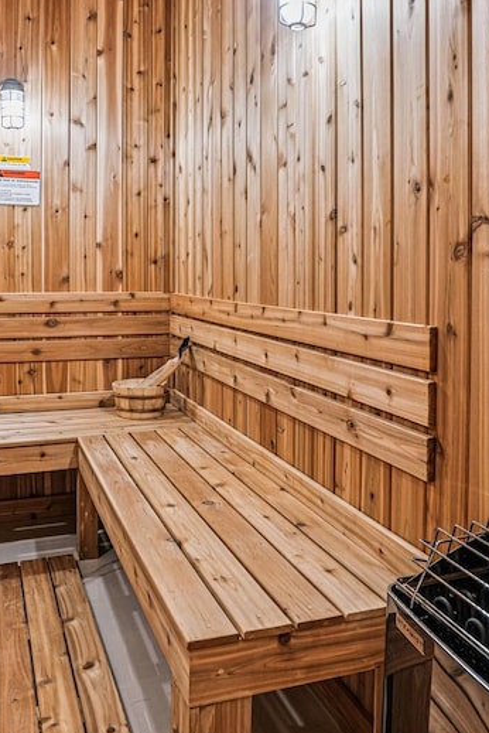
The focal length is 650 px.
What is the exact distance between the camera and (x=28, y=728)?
1977 mm

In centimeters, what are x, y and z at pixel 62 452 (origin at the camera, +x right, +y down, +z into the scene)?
(-82, 37, 298)

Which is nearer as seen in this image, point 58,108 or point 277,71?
point 277,71

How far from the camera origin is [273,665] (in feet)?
4.93

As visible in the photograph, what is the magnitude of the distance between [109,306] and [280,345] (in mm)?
1499

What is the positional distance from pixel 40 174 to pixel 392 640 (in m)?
2.80

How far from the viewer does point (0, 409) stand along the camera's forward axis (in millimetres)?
3362

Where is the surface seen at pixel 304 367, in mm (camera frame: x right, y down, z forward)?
(193, -9, 2158)

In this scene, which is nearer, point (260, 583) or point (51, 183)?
point (260, 583)

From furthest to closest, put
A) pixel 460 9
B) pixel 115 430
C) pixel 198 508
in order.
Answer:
pixel 115 430 → pixel 198 508 → pixel 460 9

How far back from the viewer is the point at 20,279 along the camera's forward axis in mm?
3326

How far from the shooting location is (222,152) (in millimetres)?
2751

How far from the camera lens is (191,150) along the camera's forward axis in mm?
3164

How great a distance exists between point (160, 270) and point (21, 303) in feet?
2.52

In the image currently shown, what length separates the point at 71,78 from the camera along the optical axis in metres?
3.25

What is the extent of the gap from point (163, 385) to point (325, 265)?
4.99 feet

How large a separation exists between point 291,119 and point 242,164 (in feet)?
1.48

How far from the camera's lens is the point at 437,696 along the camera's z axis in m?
1.17

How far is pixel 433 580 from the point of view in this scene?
1277 millimetres

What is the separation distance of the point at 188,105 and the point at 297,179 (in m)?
1.33

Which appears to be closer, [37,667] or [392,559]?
[392,559]

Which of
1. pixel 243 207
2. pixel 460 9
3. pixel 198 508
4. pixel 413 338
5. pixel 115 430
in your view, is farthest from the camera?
pixel 115 430

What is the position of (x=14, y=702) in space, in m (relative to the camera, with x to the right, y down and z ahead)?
(-0.68, 0.97, 2.08)
